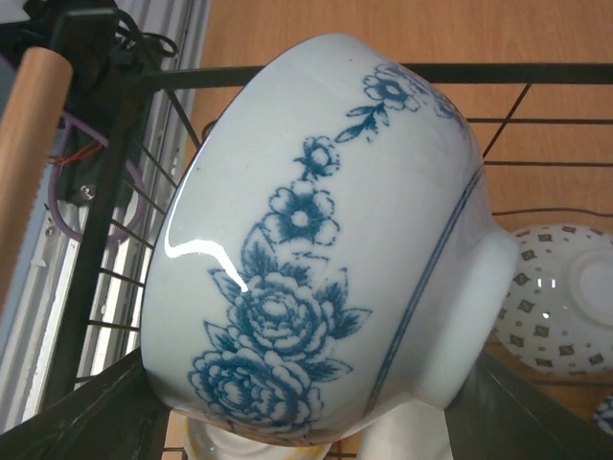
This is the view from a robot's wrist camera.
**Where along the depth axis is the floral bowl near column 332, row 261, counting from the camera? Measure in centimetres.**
Close to 6.5 centimetres.

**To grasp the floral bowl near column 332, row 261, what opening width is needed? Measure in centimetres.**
About 6.7 centimetres, judging by the image.

